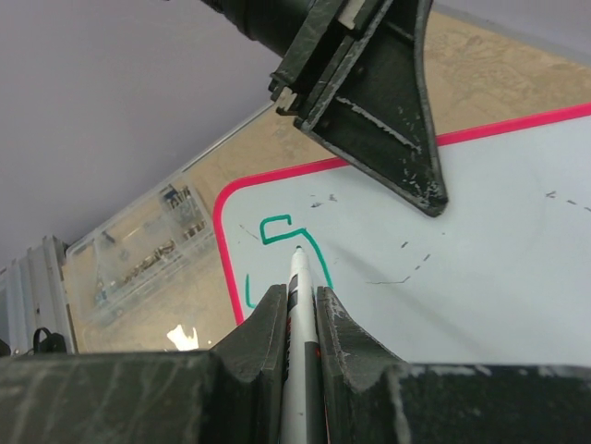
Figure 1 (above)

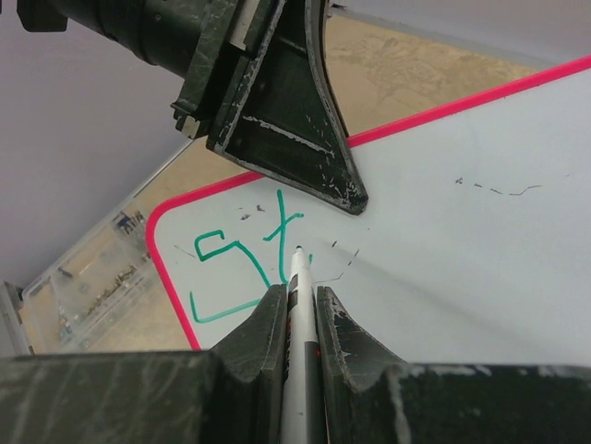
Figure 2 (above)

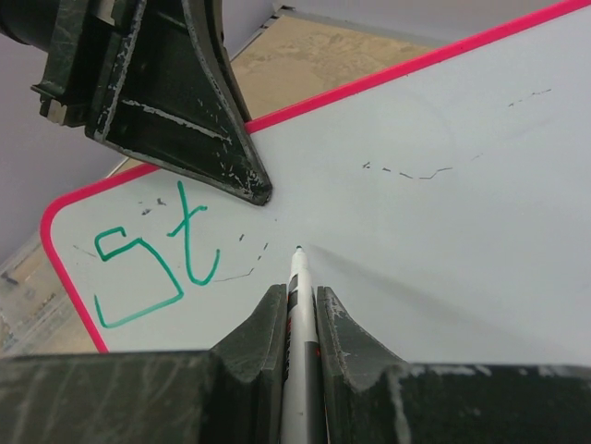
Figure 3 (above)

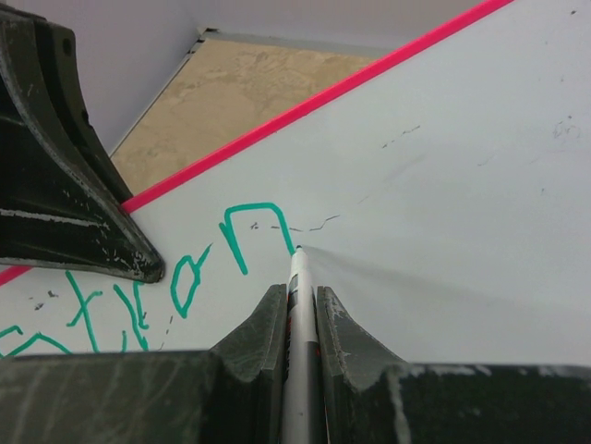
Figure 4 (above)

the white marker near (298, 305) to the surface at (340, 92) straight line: 90 mm
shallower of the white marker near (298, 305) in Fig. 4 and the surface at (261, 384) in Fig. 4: The surface at (261, 384) in Fig. 4
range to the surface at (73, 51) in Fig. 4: 182 mm
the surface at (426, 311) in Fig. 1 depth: 212 mm
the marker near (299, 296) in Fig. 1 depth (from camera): 131 mm
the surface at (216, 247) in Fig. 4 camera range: 178 mm
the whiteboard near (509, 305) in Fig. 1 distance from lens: 195 mm
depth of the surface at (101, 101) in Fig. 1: 572 mm
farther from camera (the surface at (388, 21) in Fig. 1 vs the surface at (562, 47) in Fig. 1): The surface at (562, 47) in Fig. 1
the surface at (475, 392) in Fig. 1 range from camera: 32 mm
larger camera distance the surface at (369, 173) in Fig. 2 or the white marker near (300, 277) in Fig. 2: The surface at (369, 173) in Fig. 2
